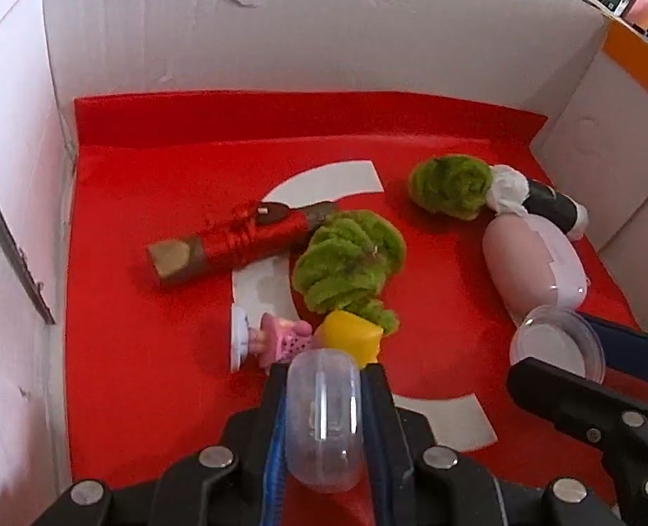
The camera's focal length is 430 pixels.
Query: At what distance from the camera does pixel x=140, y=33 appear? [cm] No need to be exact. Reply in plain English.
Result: Pixel x=140, y=33 is at a depth of 12 centimeters.
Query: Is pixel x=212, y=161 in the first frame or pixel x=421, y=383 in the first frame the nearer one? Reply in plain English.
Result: Of pixel x=212, y=161 in the first frame and pixel x=421, y=383 in the first frame, the one in front from the camera's view is pixel x=421, y=383 in the first frame.
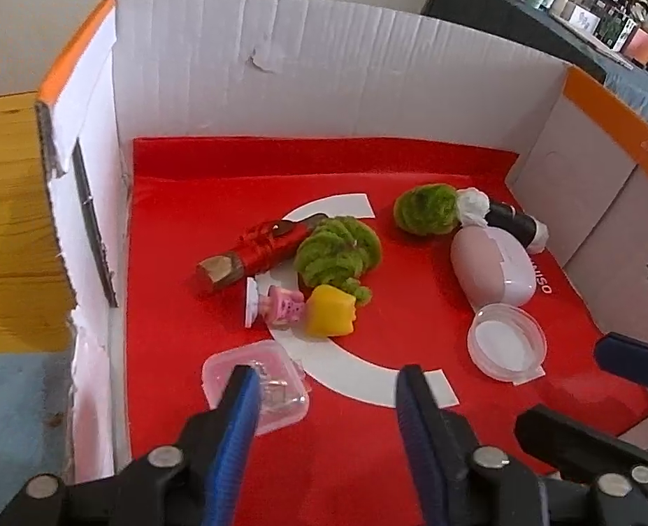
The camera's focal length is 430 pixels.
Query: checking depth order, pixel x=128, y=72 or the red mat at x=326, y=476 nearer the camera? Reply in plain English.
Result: Of pixel x=128, y=72 and the red mat at x=326, y=476, nearest the camera position is the red mat at x=326, y=476.
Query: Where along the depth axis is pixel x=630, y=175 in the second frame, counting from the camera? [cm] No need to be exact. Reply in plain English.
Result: Along the camera's viewing axis, pixel x=630, y=175 in the second frame is 19 centimeters out.
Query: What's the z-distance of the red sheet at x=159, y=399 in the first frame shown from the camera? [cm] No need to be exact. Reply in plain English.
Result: The red sheet at x=159, y=399 in the first frame shown appears at a camera distance of 11 centimeters.
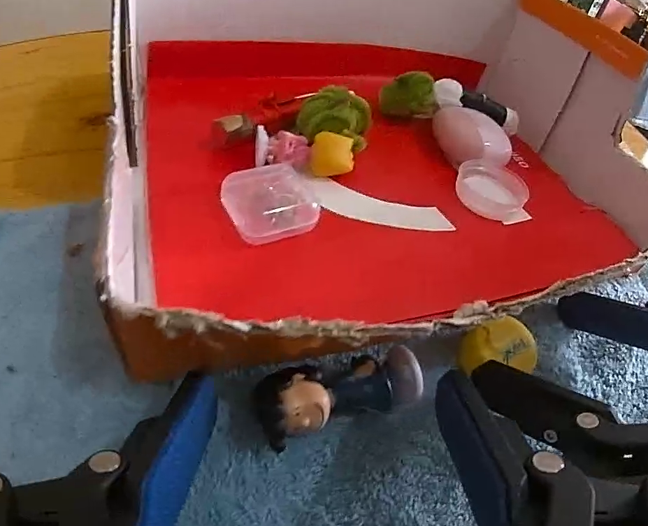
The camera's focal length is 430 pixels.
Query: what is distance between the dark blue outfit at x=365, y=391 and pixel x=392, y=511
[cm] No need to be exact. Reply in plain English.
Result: Measured point to point, the dark blue outfit at x=365, y=391 and pixel x=392, y=511 are 4 centimeters apart.
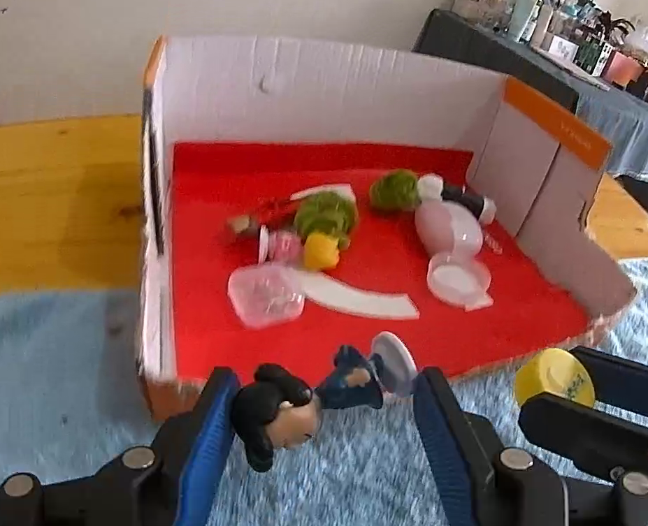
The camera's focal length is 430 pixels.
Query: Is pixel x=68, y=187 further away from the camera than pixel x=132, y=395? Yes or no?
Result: yes
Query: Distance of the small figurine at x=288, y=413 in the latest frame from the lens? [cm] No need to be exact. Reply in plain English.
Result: Measured from the camera, the small figurine at x=288, y=413 in the latest frame is 10 centimeters away.
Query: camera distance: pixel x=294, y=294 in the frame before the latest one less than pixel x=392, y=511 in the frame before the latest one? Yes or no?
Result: no
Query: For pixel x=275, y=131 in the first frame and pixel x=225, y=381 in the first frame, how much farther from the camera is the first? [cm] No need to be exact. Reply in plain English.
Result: Subtracting the depth of pixel x=225, y=381 in the first frame from that of pixel x=275, y=131 in the first frame gives 6 centimeters.
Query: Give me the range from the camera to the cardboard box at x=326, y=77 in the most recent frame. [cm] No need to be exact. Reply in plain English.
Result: Looking through the camera, the cardboard box at x=326, y=77 in the most recent frame is about 27 centimeters away.
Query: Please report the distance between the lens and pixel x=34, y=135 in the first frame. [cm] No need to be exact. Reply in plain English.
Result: From the look of it, pixel x=34, y=135 in the first frame is 10 centimeters from the camera.
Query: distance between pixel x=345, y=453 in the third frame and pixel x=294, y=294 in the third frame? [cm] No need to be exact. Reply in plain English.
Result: The distance of pixel x=345, y=453 in the third frame from pixel x=294, y=294 in the third frame is about 5 centimeters.
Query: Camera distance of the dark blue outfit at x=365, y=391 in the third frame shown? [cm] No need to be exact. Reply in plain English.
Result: The depth at the dark blue outfit at x=365, y=391 in the third frame shown is 12 centimeters.
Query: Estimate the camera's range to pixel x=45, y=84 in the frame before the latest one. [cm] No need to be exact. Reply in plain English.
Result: Looking through the camera, pixel x=45, y=84 in the frame before the latest one is about 22 centimeters away.
